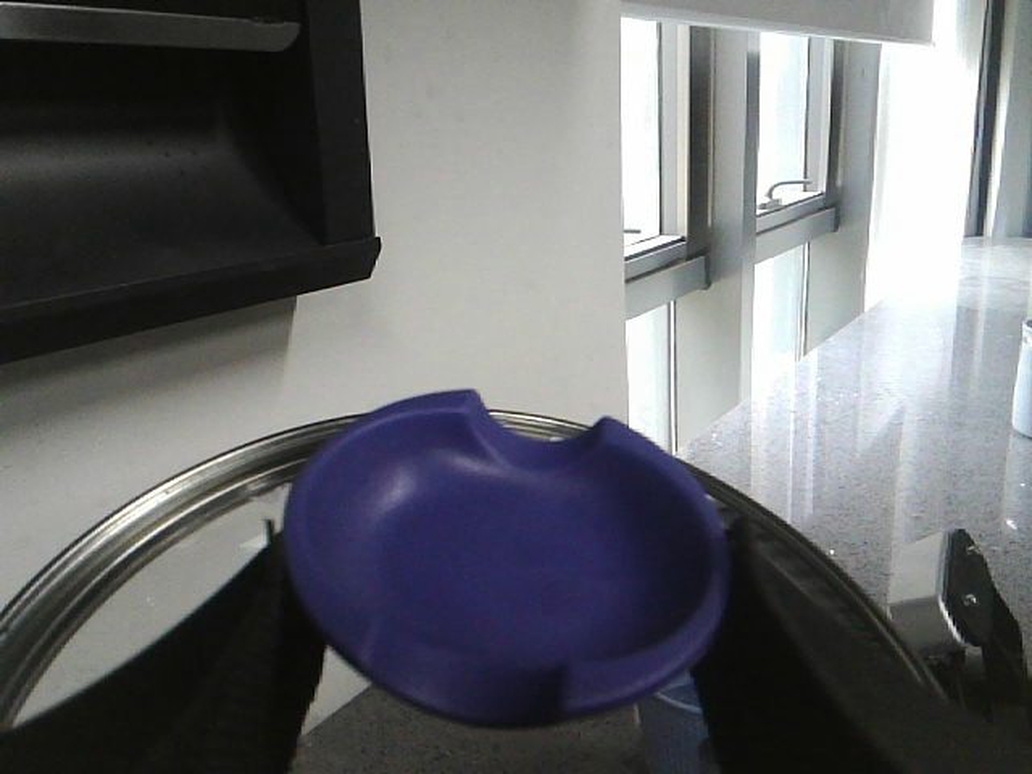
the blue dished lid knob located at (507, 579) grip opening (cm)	6
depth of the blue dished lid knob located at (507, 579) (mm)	109
